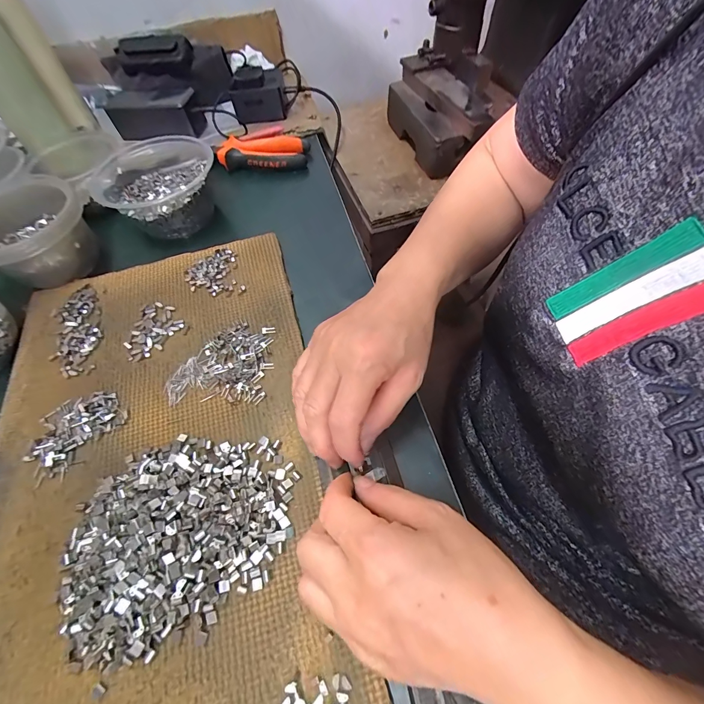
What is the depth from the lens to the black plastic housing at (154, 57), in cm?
55.4
